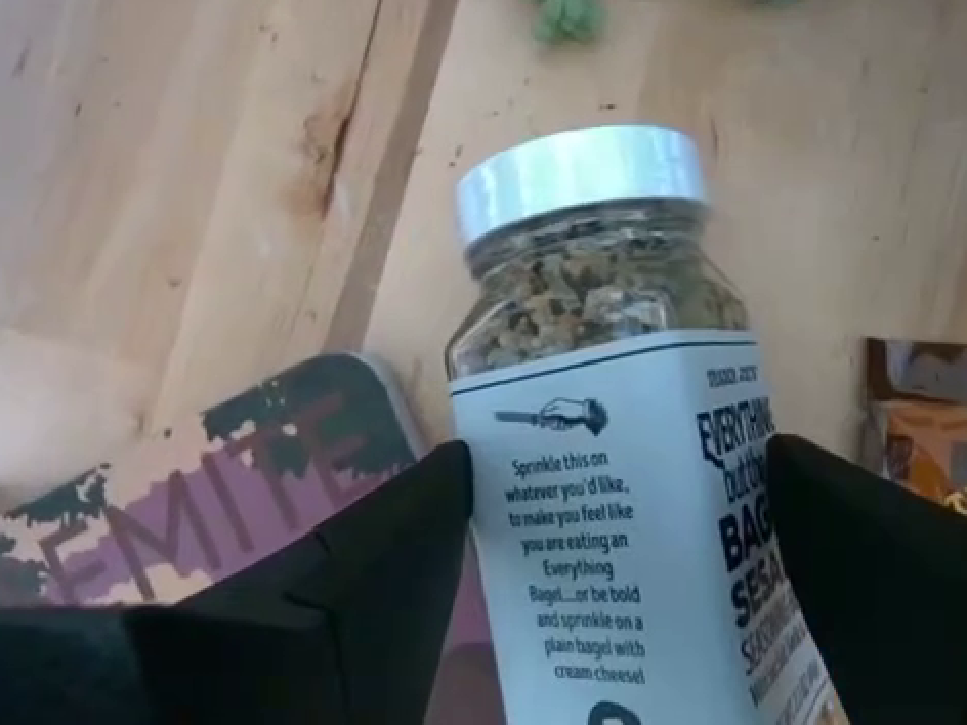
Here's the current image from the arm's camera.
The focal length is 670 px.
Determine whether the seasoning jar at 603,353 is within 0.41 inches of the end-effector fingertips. Nope.
